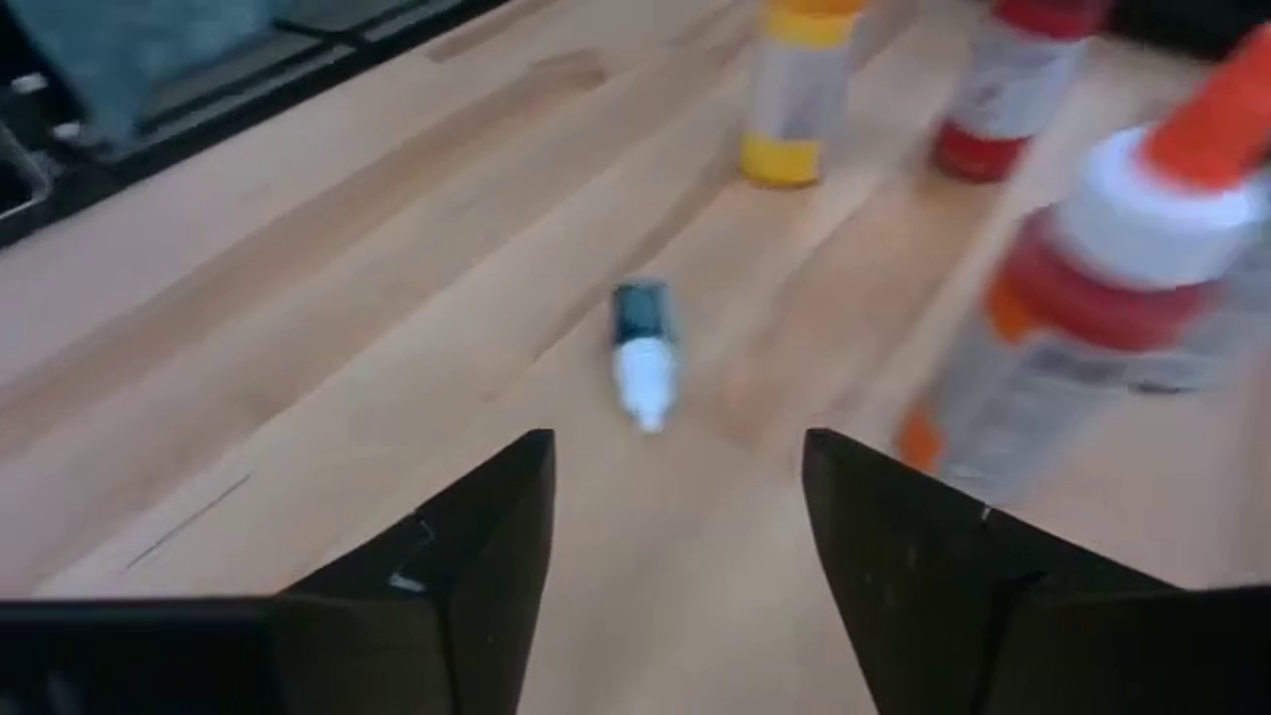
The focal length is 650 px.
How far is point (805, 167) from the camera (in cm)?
24.9
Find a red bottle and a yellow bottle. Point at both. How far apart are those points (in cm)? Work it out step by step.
Red bottle: pixel (1035, 30), depth: about 21.4 cm
Yellow bottle: pixel (801, 80), depth: about 22.2 cm
Difference in the image plane: about 7.8 cm
Depth difference = 22.2 - 21.4 = 0.8 cm
Total distance = sqrt(difference in the image plane^2 + depth difference^2) = sqrt(7.8^2 + 0.8^2) = 7.8 cm
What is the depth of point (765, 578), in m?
0.161
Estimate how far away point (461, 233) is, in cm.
23.9
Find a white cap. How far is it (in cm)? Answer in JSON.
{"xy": [1158, 235], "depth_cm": 10.6}
